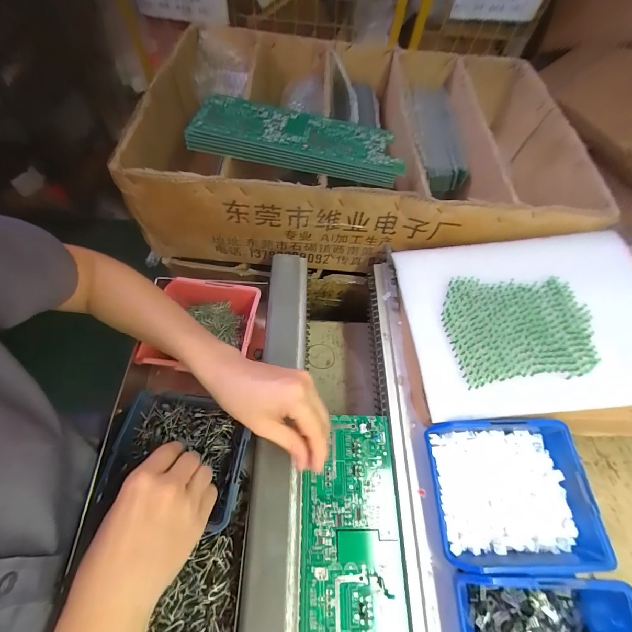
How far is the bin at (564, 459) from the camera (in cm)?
30.0
